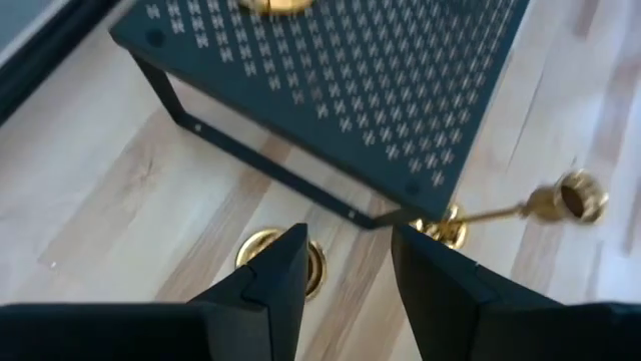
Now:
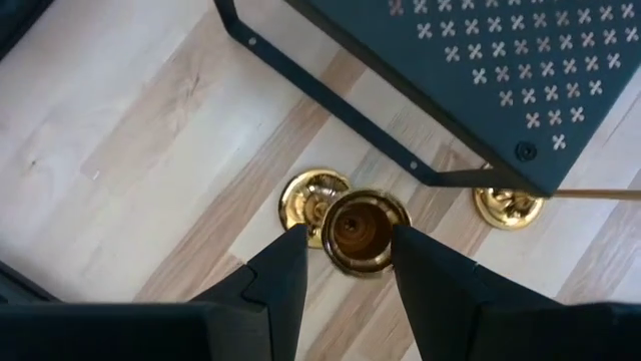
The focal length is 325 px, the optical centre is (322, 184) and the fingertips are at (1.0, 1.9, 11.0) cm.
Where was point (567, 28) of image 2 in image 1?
[426, 99]
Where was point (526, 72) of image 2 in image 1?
[402, 132]
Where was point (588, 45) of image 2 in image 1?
[443, 109]
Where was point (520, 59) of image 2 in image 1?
[397, 123]
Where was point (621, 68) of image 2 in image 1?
[469, 121]
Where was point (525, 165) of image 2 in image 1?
[416, 199]
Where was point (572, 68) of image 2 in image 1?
[436, 125]
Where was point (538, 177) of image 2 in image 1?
[426, 206]
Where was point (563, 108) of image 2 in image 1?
[435, 154]
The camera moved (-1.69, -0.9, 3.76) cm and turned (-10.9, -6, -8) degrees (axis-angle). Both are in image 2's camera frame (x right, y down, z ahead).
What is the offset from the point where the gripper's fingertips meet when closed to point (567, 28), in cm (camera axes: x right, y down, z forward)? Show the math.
Same point in image 1: (426, 99)
Lens distortion: small
Corrected for the turn = (426, 99) rotated by (10.9, 6, 8) degrees = (491, 43)
Shift in x = 491 - 567 = -76 px
Pixels from centre = 491 - 322 = 169 px
Depth = (focal length * move right - pixels from centre * move ahead) / shift = (325 * (-1.69) - 169 * 3.76) / (-76) = (-549.25 - 635.44) / (-76) = -1184.69 / (-76) = 15.6 cm
Right of the camera = (x - centre x) * depth / focal length = (567 - 322) * 15.6 / 325 = 11.8 cm
Down from the camera = (y - centre y) * depth / focal length = (28 - 184) * 15.6 / 325 = -7.5 cm
From the fingertips = (right, down, depth) - fingertips = (11.8, -7.5, 15.6) - (1.0, 1.9, 11.0) = (10.8, -9.4, 4.6) cm
If I closed now, would that point be between the fingertips? no
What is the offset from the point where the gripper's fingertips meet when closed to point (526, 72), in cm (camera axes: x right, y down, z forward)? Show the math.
Same point in image 1: (402, 132)
Lens distortion: small
Corrected for the turn = (402, 132) rotated by (10.9, 6, 8) degrees = (456, 78)
Shift in x = 456 - 526 = -70 px
Pixels from centre = 456 - 322 = 134 px
Depth = (focal length * move right - pixels from centre * move ahead) / shift = (325 * (-1.69) - 134 * 3.76) / (-70) = (-549.25 - 503.84) / (-70) = -1053.09 / (-70) = 15.0 cm
Right of the camera = (x - centre x) * depth / focal length = (526 - 322) * 15.0 / 325 = 9.4 cm
Down from the camera = (y - centre y) * depth / focal length = (72 - 184) * 15.0 / 325 = -5.2 cm
From the fingertips = (right, down, depth) - fingertips = (9.4, -5.2, 15.0) - (1.0, 1.9, 11.0) = (8.4, -7.1, 4.0) cm
If I closed now, would that point be between the fingertips? no
